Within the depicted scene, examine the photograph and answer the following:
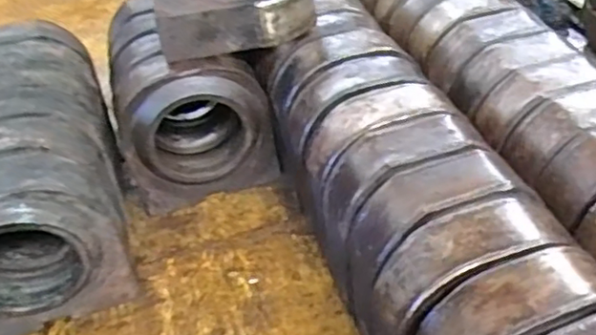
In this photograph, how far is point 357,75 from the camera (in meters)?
1.14

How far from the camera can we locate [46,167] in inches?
43.40

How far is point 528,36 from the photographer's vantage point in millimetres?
1176

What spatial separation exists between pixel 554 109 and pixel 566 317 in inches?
16.31

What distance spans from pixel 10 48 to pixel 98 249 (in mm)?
557

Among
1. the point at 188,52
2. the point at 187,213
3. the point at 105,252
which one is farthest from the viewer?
the point at 187,213

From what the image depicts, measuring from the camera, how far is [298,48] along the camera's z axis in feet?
4.23

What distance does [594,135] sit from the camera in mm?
931

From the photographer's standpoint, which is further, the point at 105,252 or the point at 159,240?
the point at 159,240

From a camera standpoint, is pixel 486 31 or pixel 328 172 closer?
pixel 328 172

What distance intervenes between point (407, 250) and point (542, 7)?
1.27 m

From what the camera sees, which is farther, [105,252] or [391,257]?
[105,252]

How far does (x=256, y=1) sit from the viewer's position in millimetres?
1224

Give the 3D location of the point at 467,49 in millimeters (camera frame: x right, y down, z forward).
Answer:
(319, -223, 1194)

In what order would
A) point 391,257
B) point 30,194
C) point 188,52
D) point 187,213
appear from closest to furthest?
point 391,257 → point 30,194 → point 188,52 → point 187,213

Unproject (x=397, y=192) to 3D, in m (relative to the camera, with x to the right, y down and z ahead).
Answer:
(0.141, 0.035, 0.909)

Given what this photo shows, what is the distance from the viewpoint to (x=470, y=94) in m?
1.15

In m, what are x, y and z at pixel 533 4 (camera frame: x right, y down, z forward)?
(0.689, -0.479, 1.836)

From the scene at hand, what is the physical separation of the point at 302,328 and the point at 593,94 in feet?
2.04

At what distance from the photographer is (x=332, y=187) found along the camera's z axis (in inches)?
40.20

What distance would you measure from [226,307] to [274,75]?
0.46 m

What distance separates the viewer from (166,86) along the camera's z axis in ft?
4.02

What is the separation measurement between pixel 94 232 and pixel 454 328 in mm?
610
